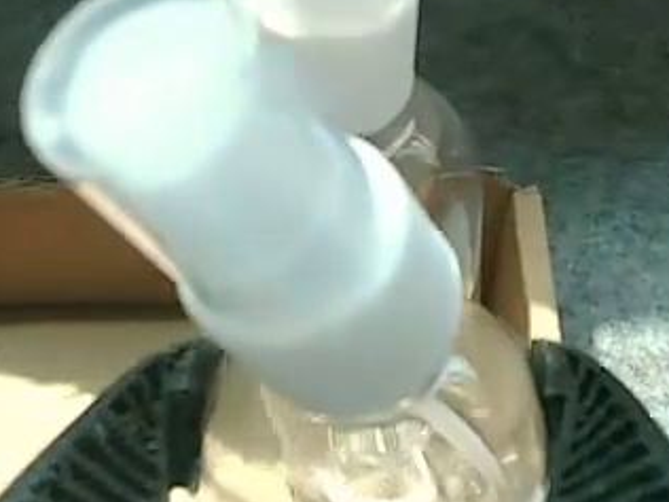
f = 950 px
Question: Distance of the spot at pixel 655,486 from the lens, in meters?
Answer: 0.095 m

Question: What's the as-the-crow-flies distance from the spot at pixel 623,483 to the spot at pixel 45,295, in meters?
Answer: 0.170 m

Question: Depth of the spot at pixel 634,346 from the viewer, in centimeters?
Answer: 21.9 cm

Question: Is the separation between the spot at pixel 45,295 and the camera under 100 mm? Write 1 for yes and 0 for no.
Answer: 0

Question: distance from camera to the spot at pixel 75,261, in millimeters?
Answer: 226 mm

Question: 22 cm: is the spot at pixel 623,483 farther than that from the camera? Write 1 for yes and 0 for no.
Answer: 0

